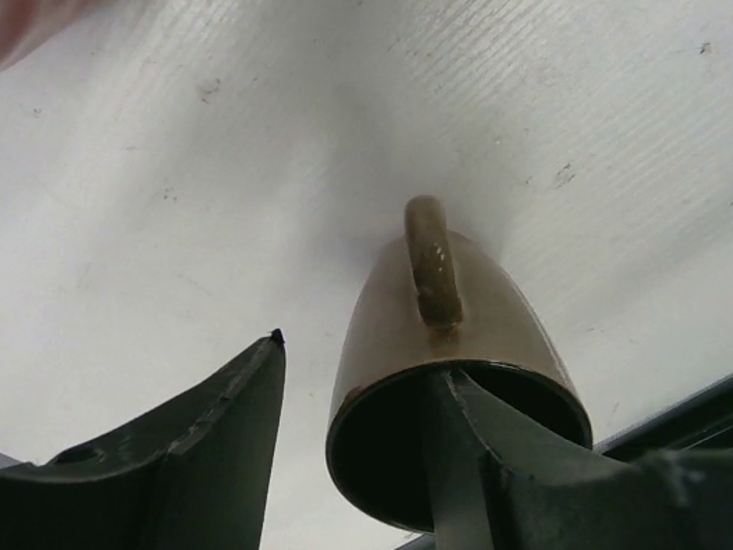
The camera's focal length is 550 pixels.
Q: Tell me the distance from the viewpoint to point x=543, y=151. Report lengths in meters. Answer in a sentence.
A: The camera is 0.181 m from point x=543, y=151.
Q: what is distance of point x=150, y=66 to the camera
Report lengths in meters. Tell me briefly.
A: 0.165 m, roughly.
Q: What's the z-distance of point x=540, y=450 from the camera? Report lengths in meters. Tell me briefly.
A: Somewhere near 0.076 m.
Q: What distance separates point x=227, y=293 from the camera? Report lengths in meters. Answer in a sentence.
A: It's about 0.215 m away.
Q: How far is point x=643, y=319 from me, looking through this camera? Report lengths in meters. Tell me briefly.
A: Depth: 0.225 m.
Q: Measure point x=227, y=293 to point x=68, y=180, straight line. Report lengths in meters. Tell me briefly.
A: Close to 0.068 m.
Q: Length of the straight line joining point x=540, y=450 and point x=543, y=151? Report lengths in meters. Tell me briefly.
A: roughly 0.129 m
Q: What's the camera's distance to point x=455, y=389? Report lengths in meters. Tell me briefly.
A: Estimated at 0.106 m.
